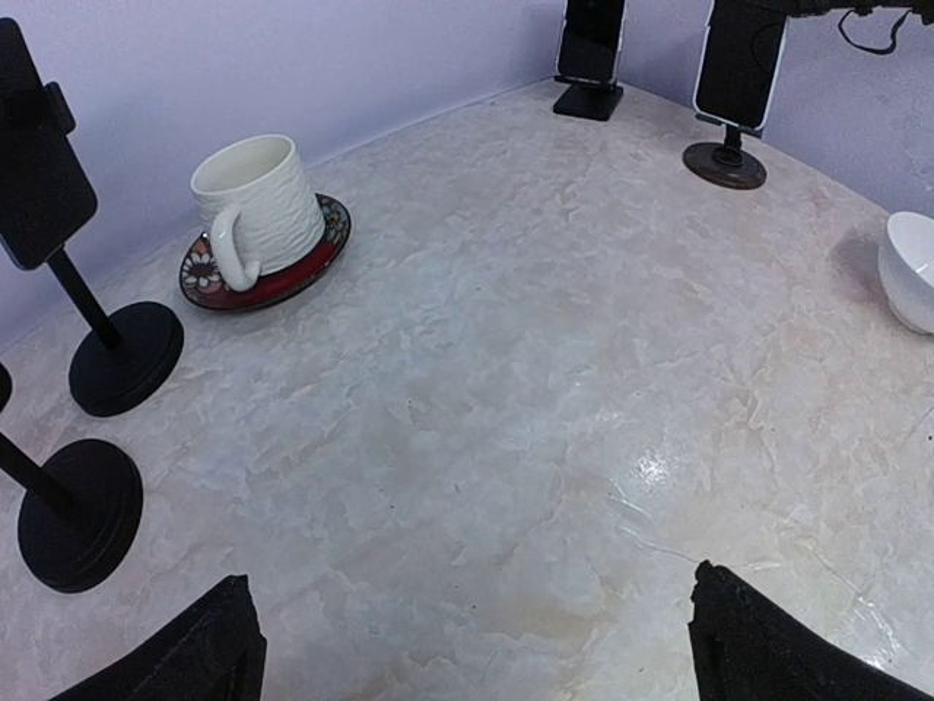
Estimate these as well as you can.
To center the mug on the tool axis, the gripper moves 15.6 centimeters left and 3.1 centimeters up.
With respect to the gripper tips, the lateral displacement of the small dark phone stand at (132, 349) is 26.3 centimeters left.
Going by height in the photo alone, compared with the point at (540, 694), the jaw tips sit higher.
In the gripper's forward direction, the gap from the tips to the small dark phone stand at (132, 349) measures 24.9 centimeters.
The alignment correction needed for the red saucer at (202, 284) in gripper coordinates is 22.7 centimeters left and 3.6 centimeters down.
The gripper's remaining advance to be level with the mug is 30.2 centimeters.
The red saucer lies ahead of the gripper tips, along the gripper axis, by 32.2 centimeters.
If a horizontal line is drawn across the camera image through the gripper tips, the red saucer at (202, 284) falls above it.
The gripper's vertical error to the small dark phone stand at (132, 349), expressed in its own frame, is 6.3 centimeters down.
